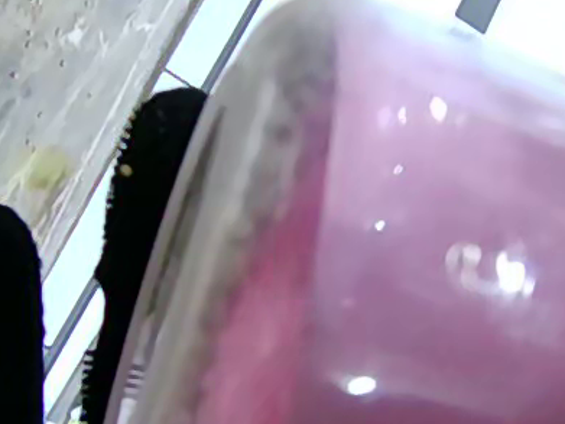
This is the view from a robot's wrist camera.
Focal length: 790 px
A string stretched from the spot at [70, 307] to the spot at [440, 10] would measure 417 mm.
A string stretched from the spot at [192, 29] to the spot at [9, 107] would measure 358 mm.
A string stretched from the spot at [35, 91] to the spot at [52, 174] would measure 90 mm.
